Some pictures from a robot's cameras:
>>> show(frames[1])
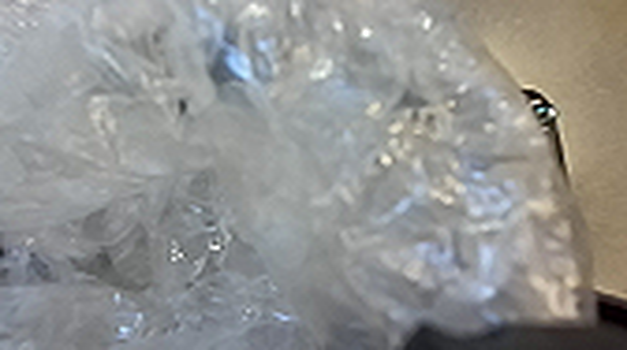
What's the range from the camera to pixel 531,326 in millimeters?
Around 67 mm

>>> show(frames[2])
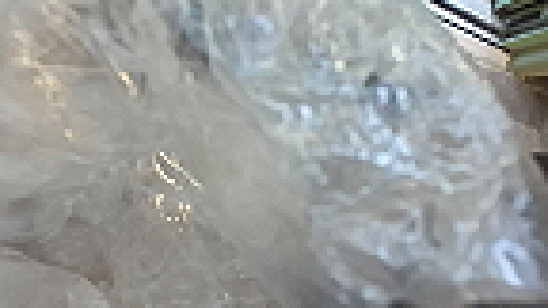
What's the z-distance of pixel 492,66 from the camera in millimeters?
Around 1073 mm

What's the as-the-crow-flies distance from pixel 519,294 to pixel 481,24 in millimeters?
Around 1196 mm

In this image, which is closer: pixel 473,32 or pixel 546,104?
Pixel 473,32

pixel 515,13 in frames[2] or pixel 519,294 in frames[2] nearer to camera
Pixel 519,294 in frames[2]

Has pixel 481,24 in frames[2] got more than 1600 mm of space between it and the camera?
Nope

